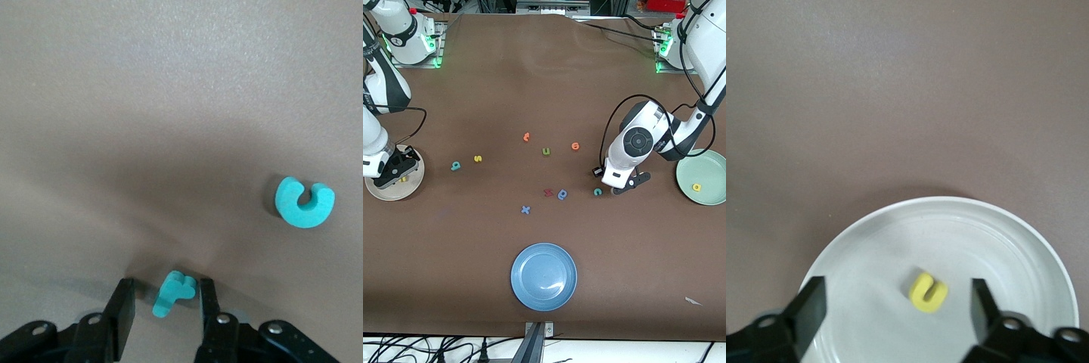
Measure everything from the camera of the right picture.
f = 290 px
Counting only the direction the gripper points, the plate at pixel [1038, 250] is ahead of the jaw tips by 4.0 cm.
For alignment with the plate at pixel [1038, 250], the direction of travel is right.
